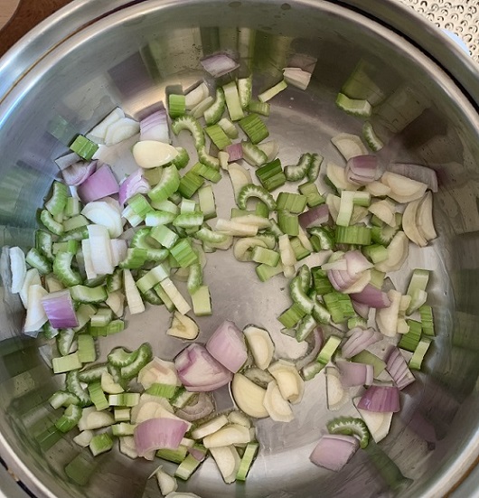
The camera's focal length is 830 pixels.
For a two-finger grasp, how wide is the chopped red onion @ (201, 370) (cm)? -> 2.0 centimetres
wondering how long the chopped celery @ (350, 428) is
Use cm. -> 2.1 centimetres
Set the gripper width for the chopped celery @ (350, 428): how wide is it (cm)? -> 0.9 centimetres
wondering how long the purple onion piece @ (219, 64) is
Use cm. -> 1.8 centimetres
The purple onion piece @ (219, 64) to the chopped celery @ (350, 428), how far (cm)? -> 19.1 centimetres
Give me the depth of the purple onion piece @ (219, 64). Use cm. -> 41.4 centimetres
